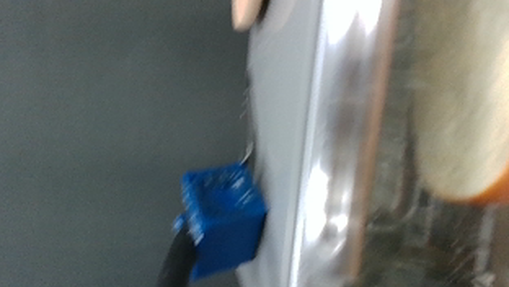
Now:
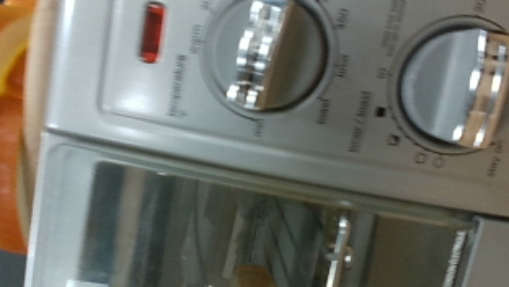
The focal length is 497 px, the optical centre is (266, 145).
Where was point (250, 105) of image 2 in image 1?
out of view
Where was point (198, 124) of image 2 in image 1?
out of view
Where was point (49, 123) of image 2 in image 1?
out of view
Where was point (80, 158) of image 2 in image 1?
out of view
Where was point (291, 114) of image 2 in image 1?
out of view
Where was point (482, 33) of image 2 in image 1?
out of view
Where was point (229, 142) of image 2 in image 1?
out of view
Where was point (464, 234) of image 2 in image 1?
out of view
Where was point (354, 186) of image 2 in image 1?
out of view
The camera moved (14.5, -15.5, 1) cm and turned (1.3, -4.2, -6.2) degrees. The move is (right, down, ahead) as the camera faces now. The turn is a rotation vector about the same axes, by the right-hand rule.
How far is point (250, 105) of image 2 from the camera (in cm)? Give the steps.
In image 1: out of view, so can't triangulate
Depth by eye ≈ 14.3 cm
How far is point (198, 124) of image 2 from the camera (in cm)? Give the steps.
In image 1: out of view, so can't triangulate
Depth by eye ≈ 16.5 cm
